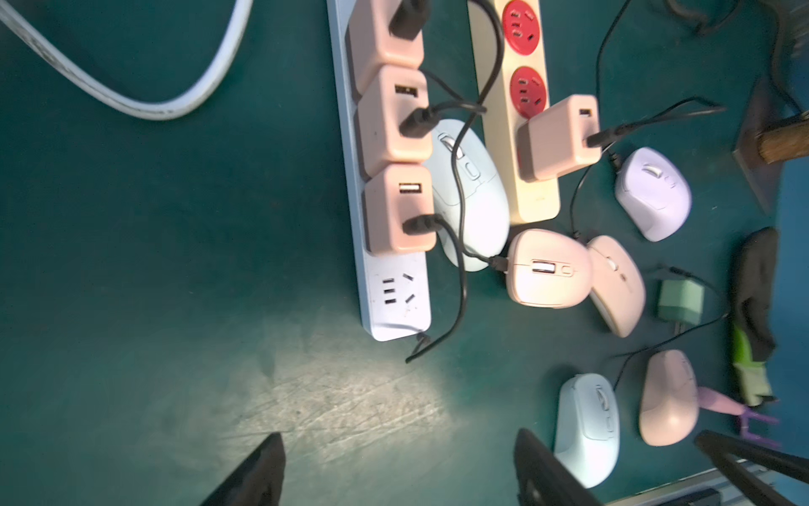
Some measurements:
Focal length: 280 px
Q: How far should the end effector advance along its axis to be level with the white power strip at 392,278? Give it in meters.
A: 0.100 meters.
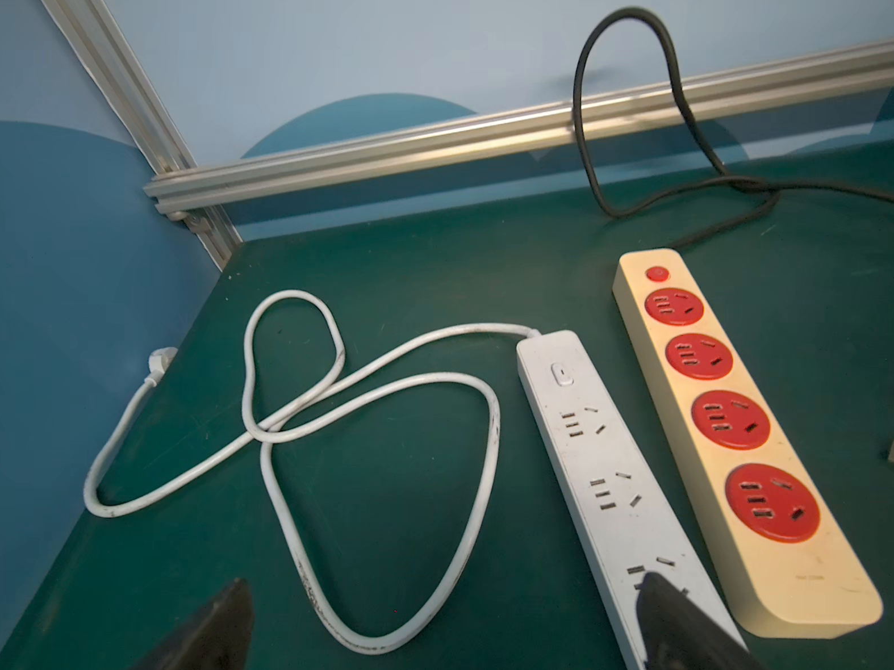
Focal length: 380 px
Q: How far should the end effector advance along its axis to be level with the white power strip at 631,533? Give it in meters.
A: 0.065 meters.
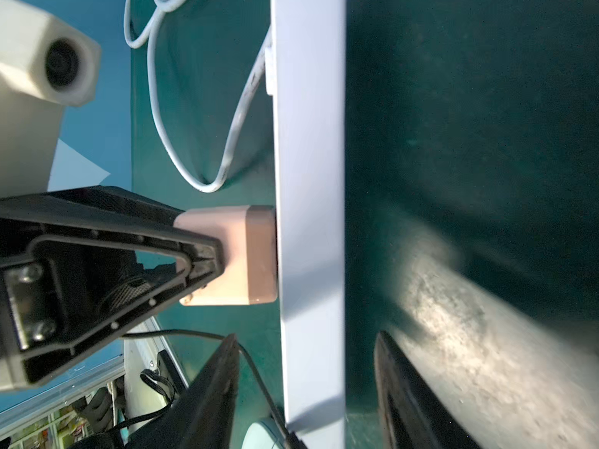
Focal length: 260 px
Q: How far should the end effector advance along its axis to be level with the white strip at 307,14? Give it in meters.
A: 0.037 meters.
